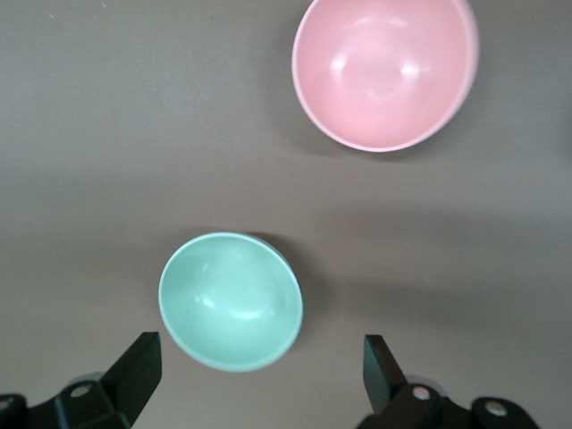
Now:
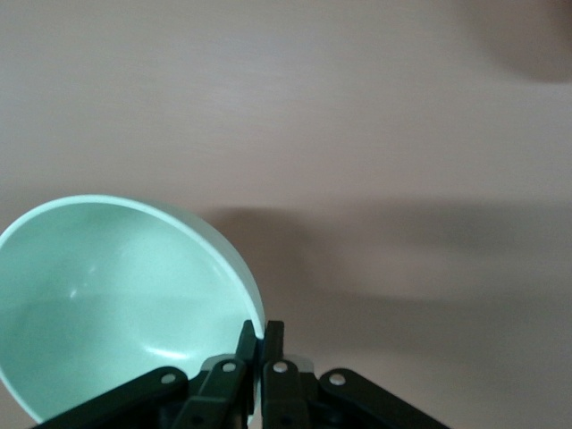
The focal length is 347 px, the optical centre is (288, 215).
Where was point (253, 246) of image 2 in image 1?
[148, 243]
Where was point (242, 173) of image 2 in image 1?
[142, 197]
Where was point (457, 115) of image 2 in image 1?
[269, 170]
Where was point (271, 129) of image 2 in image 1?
[159, 170]
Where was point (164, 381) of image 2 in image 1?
on the gripper
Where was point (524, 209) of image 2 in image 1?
[309, 229]
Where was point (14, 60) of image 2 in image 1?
out of view
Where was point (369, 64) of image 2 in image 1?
[218, 136]
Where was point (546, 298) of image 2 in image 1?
[324, 284]
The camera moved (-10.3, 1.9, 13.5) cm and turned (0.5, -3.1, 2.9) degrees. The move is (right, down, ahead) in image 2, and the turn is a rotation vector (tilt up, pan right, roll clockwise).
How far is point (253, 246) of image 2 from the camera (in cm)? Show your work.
In image 1: (148, 243)
Lens distortion: small
Corrected for the turn = (148, 243) rotated by (-0.5, 3.1, -2.9) degrees = (171, 252)
Disparity in x = 171 - 253 = -82 px
Pixels from centre = 171 - 288 = -117 px
Depth = (focal length · move right - pixels from centre · move ahead) / disparity = (347 · (-10.3) - (-117) · 13.5) / (-82) = (-3574.1 - (-1579.5)) / (-82) = -1994.6 / (-82) = 24.3 cm
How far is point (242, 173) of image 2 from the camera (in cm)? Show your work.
In image 1: (142, 197)
Lens distortion: small
Corrected for the turn = (142, 197) rotated by (-0.5, 3.1, -2.9) degrees = (163, 207)
Disparity in x = 163 - 242 = -79 px
Pixels from centre = 163 - 288 = -125 px
Depth = (focal length · move right - pixels from centre · move ahead) / disparity = (347 · (-10.3) - (-125) · 13.5) / (-79) = (-3574.1 - (-1687.5)) / (-79) = -1886.6 / (-79) = 23.9 cm
